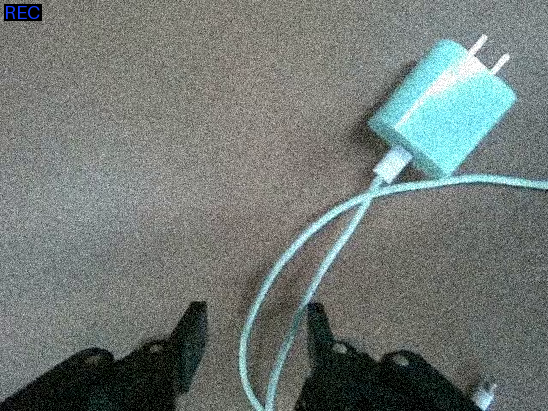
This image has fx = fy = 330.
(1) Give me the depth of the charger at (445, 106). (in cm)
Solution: 13.7
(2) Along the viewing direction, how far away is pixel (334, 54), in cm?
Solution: 16.1
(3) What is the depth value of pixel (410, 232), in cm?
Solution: 17.1
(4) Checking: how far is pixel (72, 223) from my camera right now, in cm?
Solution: 17.9
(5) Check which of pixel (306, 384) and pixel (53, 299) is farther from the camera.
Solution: pixel (53, 299)
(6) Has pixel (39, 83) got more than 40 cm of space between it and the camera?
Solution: No.
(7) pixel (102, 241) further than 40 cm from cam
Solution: No.
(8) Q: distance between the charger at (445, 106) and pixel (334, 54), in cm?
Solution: 5.8
